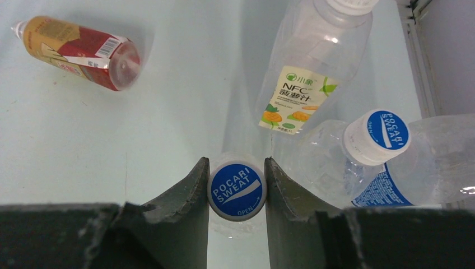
Operator: Would you mind estimating how wide the blue round plastic screw cap is?
Robot: ~2.6 cm.
Operator: How do the blue round plastic screw cap and the blue-labelled bottle compare, which is closer to the camera?
Robot: The blue round plastic screw cap.
Operator: How long would a straight line from the blue round plastic screw cap at (236, 191) to the blue-labelled bottle at (392, 179) be?
Robot: ~15.8 cm.
